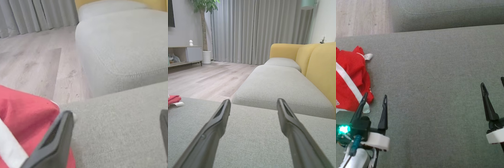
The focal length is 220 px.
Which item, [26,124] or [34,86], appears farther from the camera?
[34,86]

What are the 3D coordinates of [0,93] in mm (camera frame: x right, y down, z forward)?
(-82, 9, 232)

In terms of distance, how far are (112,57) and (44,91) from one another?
0.806 meters

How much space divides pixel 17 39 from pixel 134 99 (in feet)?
10.311

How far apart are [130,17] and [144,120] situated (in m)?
0.933

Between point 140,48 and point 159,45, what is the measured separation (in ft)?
0.183

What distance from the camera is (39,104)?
23.1 centimetres

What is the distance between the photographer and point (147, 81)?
0.561 meters

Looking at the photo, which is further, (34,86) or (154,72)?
(34,86)

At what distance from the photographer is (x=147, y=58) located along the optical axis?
1.965 ft

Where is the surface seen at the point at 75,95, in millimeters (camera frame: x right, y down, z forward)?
(-44, 67, 1259)

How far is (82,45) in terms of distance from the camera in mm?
1108

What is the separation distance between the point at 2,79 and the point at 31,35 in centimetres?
168.6

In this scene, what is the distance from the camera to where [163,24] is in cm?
85.5

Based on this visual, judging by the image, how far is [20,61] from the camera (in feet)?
7.101

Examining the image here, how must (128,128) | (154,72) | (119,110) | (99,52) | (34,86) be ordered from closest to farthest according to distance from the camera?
(128,128), (119,110), (154,72), (99,52), (34,86)

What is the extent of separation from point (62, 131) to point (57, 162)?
1.4 cm

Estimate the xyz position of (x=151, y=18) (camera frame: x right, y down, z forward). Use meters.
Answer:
(0.324, -0.315, 1.026)

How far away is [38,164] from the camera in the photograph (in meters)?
0.076

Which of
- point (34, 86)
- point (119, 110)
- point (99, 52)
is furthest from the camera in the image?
point (34, 86)

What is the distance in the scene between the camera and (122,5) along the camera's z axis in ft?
6.362

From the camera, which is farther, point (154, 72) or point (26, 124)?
point (154, 72)

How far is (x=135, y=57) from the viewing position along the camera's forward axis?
2.021 feet
